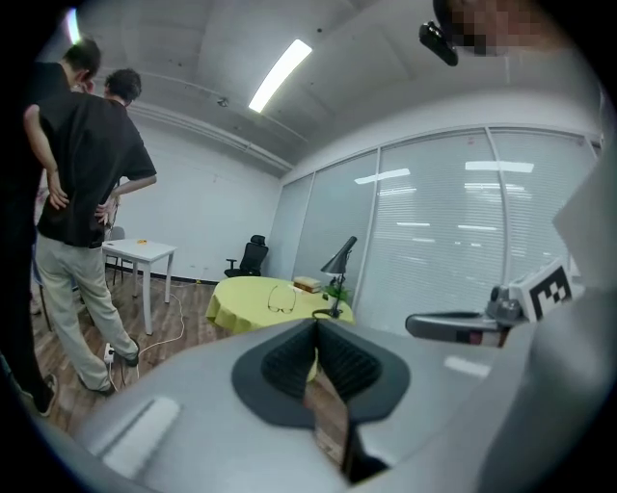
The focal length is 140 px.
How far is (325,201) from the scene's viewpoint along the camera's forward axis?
6.153 ft

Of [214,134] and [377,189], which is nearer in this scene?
[377,189]

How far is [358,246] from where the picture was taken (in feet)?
4.52

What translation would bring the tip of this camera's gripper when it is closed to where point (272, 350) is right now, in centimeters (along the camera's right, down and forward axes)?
(-2.7, -0.3, -5.0)

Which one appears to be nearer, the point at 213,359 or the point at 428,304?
the point at 213,359

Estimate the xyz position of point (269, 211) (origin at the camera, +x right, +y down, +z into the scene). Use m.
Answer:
(-0.915, -0.744, 3.083)

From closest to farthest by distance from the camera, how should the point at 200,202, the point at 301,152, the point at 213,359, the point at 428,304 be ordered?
the point at 213,359
the point at 428,304
the point at 200,202
the point at 301,152

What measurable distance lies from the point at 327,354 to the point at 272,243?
2837mm

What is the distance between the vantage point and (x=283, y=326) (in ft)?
0.29

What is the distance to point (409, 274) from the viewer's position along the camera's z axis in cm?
98.2

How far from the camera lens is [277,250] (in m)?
2.60

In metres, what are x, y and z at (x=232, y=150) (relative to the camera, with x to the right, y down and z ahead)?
(-1.594, -1.928, 2.446)

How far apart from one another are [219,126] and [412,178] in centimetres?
328.5

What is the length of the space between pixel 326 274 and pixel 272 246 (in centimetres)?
152.6

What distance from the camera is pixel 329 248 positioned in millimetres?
1663

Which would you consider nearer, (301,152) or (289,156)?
(301,152)

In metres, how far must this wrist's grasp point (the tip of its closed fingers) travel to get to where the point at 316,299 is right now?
1.06

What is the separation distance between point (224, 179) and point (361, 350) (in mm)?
3229

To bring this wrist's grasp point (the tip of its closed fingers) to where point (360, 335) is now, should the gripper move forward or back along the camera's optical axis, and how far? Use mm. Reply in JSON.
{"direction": "back", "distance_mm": 38}

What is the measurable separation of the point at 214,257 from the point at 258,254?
897mm

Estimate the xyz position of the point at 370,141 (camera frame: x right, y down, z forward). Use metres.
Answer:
(0.711, -1.248, 1.451)

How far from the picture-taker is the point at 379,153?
4.347ft

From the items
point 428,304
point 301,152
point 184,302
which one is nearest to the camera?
point 428,304

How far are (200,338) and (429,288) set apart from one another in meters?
2.00

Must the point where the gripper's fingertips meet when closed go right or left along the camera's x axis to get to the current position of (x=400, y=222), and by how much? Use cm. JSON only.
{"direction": "right", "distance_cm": 74.3}

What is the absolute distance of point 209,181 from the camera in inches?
90.05

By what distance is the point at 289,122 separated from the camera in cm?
249.4
